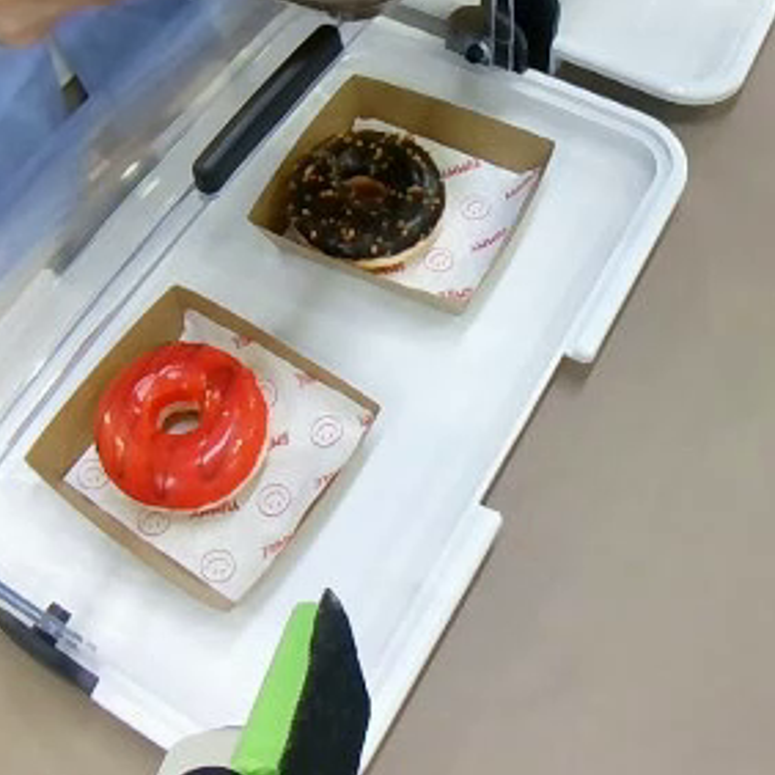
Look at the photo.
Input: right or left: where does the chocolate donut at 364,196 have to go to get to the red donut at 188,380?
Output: left
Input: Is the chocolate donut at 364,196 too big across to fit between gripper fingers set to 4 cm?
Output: yep
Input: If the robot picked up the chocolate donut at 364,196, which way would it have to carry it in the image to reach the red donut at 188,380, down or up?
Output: down
